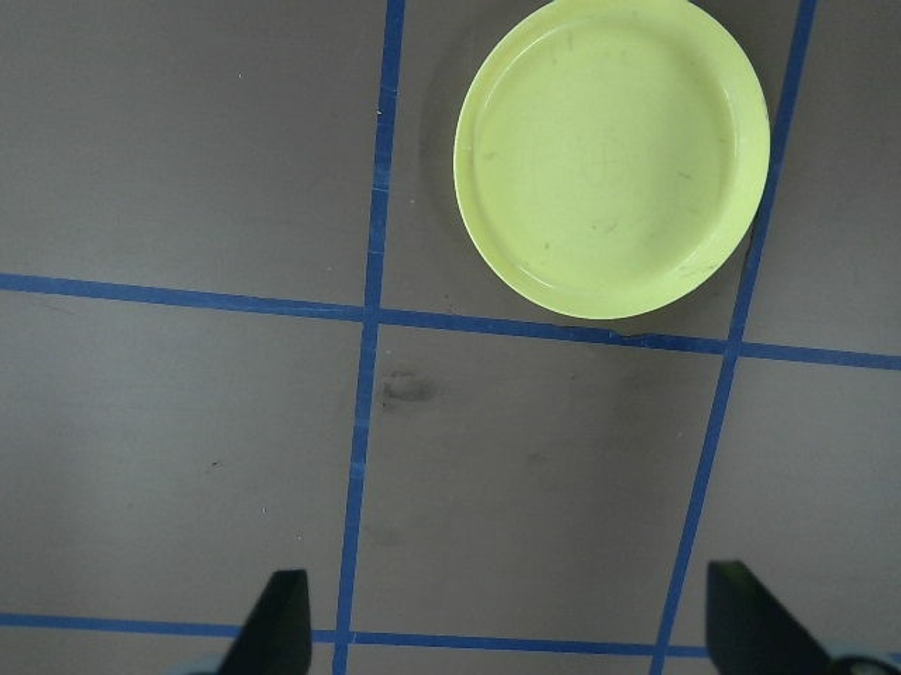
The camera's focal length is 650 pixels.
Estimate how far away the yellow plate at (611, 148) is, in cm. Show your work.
True size ≈ 18.5 cm
Edges: (454, 158), (767, 158)
Apparent size = 767 - 454 = 313 px
Depth = focal length × true size / apparent size = 650 × 18.5 / 313 = 38.4 cm
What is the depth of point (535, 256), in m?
0.399
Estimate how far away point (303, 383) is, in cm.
41.5
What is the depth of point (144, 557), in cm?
43.9
